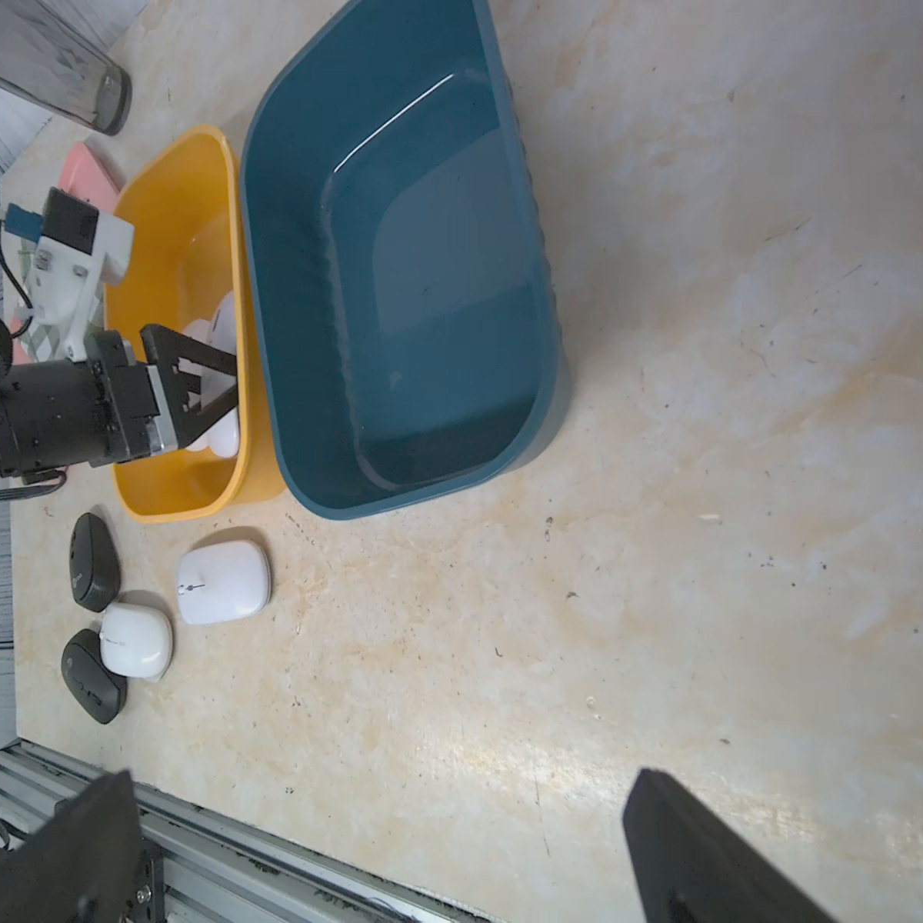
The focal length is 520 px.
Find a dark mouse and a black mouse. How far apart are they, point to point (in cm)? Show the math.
Dark mouse: pixel (91, 549), depth ≈ 50.0 cm
Black mouse: pixel (96, 687), depth ≈ 49.5 cm
Gap in the image plane ≈ 12.2 cm
Depth gap = 50.0 − 49.5 = 0.5 cm
Straight-line distance = √(gap in the image plane² + depth gap²) = √(12.2² + 0.5²) = 12.2 cm
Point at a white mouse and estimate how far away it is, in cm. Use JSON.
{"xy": [137, 626], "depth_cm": 45.9}
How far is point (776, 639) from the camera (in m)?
0.213
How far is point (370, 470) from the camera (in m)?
0.324
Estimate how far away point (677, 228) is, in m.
0.234
